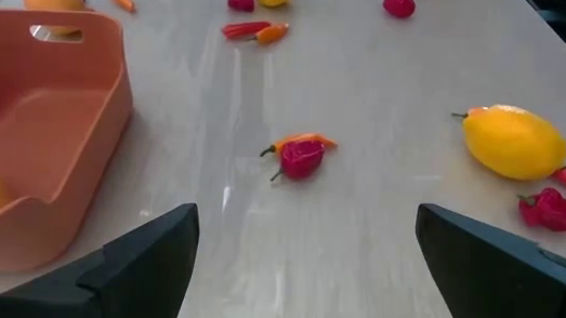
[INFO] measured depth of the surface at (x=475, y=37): 40.2 centimetres.
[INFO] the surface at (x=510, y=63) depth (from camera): 37.3 centimetres.
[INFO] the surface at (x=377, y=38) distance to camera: 40.2 centimetres.
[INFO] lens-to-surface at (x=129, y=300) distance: 6.6 centimetres.
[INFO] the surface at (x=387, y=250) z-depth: 24.3 centimetres.
